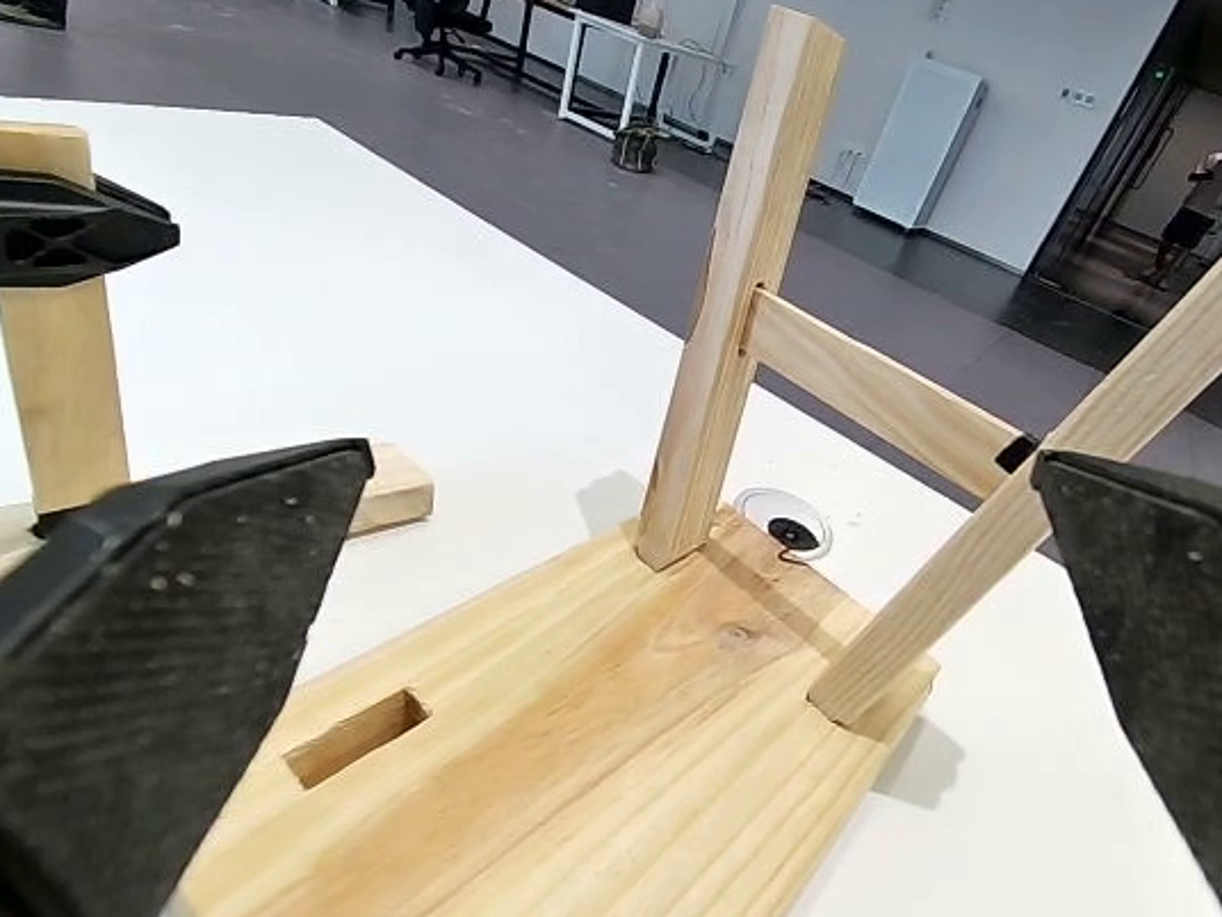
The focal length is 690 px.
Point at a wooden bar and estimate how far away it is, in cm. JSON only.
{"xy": [794, 78], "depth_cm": 23.1}
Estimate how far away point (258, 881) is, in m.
0.16
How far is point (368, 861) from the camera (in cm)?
17.0
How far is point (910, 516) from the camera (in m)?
0.44
